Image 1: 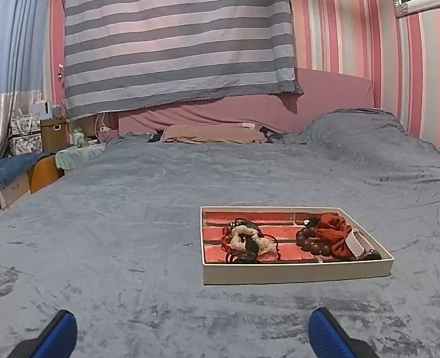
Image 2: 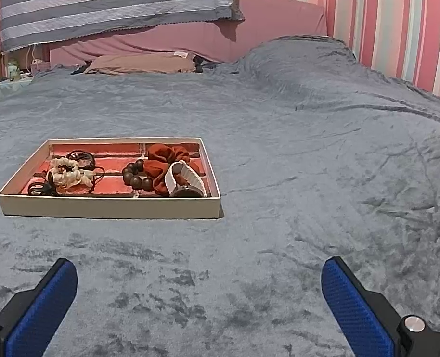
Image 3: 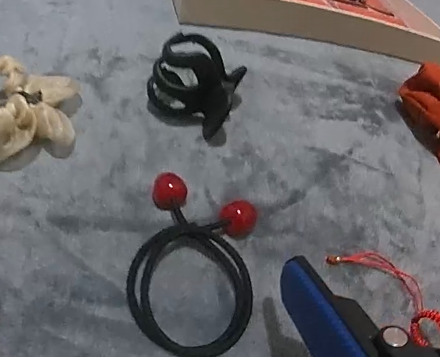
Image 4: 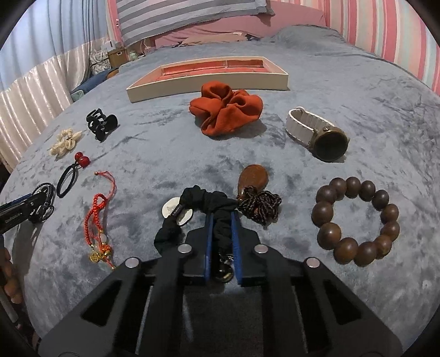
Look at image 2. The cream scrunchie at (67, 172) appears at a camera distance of 1.4 ft.
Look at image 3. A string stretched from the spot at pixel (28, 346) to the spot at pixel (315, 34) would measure 1.0 ft.
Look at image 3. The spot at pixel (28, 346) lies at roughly 0.4 ft from the camera.
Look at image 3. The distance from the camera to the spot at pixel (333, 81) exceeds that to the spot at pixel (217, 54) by 0.3 ft.
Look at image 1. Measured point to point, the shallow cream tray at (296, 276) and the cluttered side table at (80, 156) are 6.2 ft apart.
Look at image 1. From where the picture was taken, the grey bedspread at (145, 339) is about 0.9 ft away.
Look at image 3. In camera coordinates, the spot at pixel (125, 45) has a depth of 0.8 ft.
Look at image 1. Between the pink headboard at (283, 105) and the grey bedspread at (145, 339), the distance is 6.5 ft.
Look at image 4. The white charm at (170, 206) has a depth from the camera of 0.4 ft.
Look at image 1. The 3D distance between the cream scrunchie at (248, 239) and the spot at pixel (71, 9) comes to 7.7 ft.
